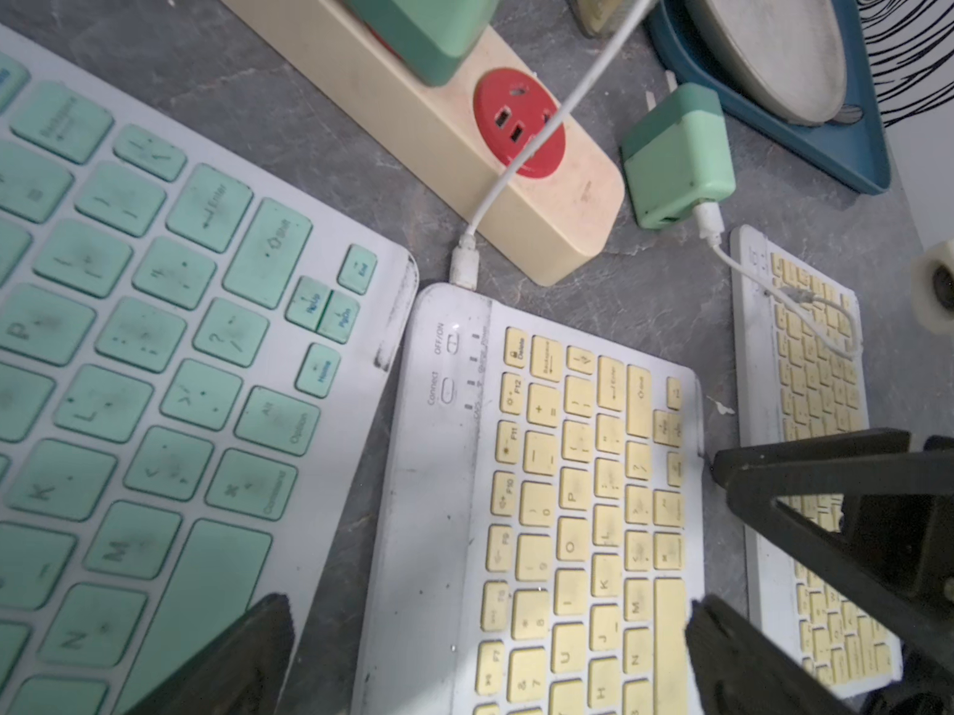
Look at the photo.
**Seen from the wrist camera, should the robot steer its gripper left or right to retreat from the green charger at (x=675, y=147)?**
left

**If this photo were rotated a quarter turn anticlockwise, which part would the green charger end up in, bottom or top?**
top

